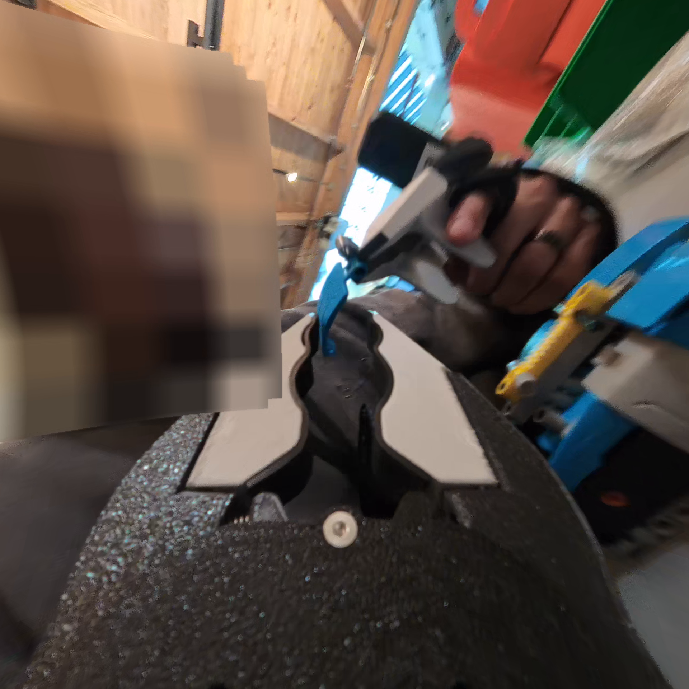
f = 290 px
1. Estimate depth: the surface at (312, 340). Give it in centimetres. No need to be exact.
12
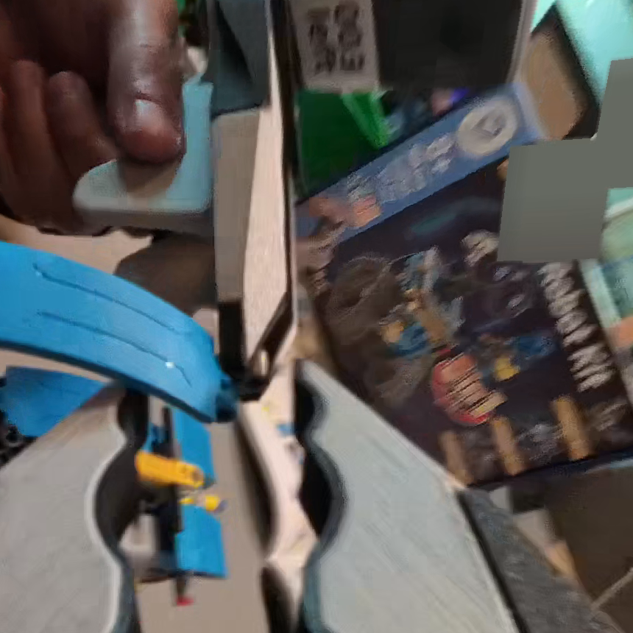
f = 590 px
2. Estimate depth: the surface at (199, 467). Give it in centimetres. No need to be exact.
22
